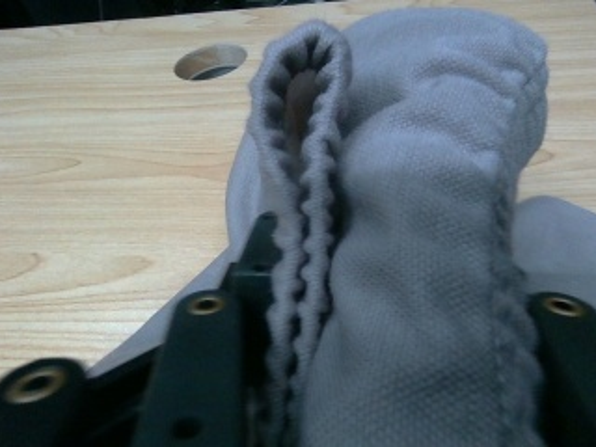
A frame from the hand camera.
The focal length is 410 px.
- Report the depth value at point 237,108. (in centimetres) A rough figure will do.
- about 23 centimetres
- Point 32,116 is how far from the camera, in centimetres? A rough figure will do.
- about 26 centimetres
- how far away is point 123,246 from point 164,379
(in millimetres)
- about 127 millimetres
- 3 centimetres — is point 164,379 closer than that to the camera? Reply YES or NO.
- NO
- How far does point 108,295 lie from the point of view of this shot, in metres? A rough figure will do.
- about 0.16 metres
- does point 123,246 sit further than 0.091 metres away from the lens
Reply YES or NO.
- YES
